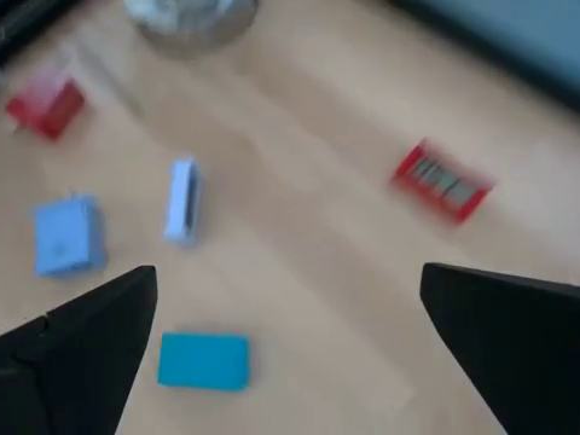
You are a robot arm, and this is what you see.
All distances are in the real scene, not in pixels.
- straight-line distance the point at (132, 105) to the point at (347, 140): 20.1 cm
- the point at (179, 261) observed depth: 30.6 cm
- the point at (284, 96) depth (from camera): 35.0 cm
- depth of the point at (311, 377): 27.6 cm
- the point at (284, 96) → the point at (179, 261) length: 17.1 cm
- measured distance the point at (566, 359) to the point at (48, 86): 40.3 cm
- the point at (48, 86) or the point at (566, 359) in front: the point at (566, 359)
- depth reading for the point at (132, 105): 35.6 cm
